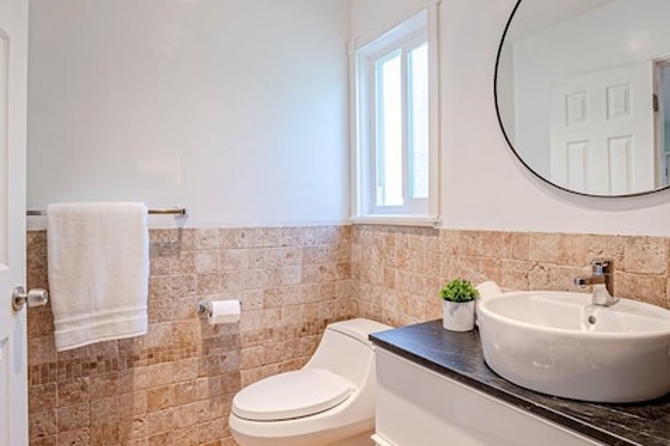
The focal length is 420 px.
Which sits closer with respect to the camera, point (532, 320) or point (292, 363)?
point (532, 320)

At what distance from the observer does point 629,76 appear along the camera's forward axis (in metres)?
1.08

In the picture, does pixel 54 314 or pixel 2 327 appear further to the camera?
pixel 54 314

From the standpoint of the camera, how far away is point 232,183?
6.56 ft

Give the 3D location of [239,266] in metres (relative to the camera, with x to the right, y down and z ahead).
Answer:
(-0.43, 0.20, 2.00)

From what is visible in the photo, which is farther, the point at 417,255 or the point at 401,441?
the point at 417,255

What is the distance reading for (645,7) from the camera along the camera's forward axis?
3.42ft

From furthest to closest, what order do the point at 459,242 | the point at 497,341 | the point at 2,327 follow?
1. the point at 459,242
2. the point at 2,327
3. the point at 497,341

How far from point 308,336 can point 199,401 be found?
22.2 inches

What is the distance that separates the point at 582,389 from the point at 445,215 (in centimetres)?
96

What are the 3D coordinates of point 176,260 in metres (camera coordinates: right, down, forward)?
(-0.67, 0.16, 1.88)

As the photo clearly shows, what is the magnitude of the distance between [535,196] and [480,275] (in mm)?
355

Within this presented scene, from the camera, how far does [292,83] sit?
2.14 meters

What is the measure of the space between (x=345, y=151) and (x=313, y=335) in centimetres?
99

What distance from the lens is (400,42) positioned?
207 centimetres

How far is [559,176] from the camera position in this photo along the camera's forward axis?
1.24 m

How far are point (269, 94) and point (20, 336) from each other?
4.51ft

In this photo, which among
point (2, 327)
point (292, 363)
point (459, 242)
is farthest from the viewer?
point (292, 363)

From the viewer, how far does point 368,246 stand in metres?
2.15

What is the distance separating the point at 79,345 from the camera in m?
1.61

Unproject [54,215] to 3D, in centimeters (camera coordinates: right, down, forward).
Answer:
(-99, -3, 161)

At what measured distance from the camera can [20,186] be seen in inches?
46.8

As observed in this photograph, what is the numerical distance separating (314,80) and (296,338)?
4.34 feet
